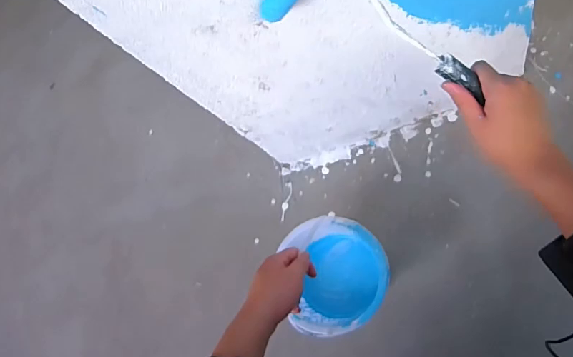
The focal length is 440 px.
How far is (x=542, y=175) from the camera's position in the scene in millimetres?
378

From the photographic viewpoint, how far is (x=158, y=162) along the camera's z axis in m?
0.993

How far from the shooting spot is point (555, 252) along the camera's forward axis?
0.385 metres

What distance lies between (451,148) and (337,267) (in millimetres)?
286

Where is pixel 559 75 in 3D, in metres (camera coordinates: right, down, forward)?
(0.501, -0.184, 0.685)

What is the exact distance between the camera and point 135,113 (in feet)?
3.439

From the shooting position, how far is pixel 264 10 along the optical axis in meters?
0.422

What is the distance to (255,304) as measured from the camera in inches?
18.60

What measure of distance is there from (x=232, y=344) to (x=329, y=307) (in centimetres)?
28.9

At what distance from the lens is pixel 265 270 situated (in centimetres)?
53.1

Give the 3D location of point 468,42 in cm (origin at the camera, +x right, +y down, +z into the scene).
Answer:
(25.0, -18.6, 55.1)

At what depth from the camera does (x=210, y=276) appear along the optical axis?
876 millimetres

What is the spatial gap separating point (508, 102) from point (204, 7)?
32.3cm

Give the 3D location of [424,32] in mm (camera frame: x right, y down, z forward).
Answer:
(174, -185, 520)

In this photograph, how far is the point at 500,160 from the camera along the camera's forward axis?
40.1 cm
